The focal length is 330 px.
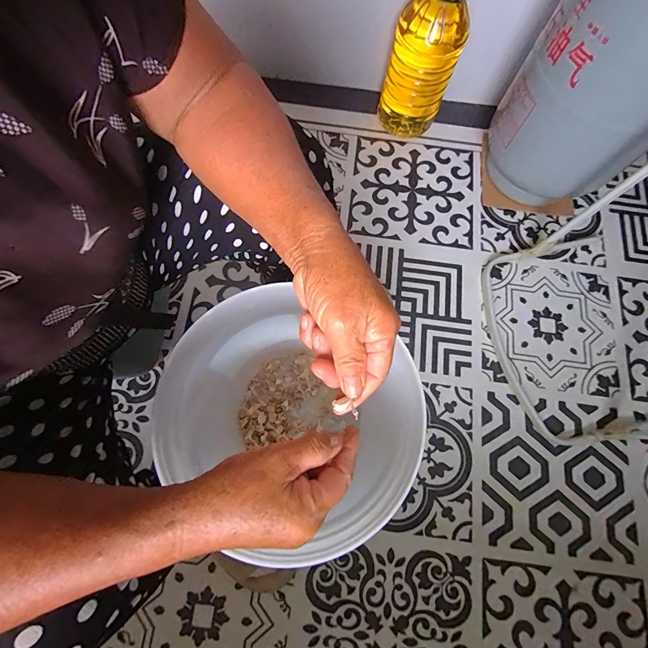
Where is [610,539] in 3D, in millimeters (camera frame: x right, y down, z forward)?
(579, 434, 667)

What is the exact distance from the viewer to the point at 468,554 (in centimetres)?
65.3

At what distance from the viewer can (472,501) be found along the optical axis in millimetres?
679

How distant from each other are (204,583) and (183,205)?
67.4cm

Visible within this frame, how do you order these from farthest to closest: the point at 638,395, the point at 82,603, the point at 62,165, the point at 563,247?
the point at 563,247 → the point at 638,395 → the point at 82,603 → the point at 62,165

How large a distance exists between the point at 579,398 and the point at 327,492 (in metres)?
0.773

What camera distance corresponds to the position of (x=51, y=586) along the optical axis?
0.616 feet

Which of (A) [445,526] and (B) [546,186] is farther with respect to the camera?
(B) [546,186]

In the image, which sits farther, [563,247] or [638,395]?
[563,247]

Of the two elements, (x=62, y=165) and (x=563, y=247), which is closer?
(x=62, y=165)

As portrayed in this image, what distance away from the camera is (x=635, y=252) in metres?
0.842

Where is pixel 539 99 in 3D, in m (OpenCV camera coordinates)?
(0.418, -0.435, 0.641)

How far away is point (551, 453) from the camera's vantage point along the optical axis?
0.703 meters

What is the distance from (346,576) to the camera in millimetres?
637

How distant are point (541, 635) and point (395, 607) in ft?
0.896

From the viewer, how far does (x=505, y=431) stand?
2.359ft

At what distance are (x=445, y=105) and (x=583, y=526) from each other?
3.648ft

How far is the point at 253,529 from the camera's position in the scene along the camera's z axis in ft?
0.665

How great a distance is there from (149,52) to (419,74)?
0.770m

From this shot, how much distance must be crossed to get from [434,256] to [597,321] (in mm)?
412

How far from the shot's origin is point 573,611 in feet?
2.061

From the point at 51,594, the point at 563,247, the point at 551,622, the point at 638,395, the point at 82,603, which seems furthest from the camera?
the point at 563,247

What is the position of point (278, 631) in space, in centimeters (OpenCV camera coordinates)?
(-8.4, 56.7, 61.0)
